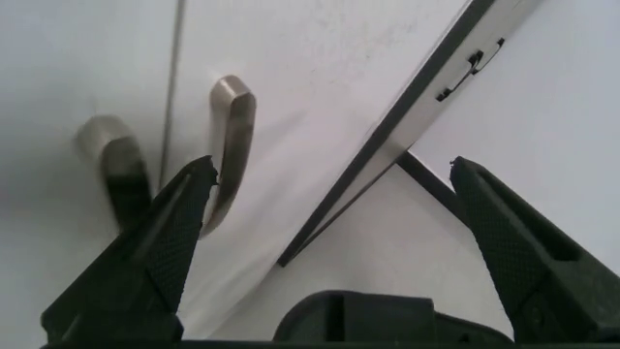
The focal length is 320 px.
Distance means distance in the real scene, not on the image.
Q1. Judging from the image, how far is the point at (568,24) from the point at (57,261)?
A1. About 951 mm.

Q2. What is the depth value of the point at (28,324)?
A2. About 142 mm.

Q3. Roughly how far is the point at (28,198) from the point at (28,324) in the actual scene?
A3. About 78 mm.

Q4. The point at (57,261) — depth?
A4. About 131 mm.

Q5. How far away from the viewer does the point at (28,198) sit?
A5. About 104 mm.

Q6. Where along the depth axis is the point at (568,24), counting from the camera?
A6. About 682 mm.

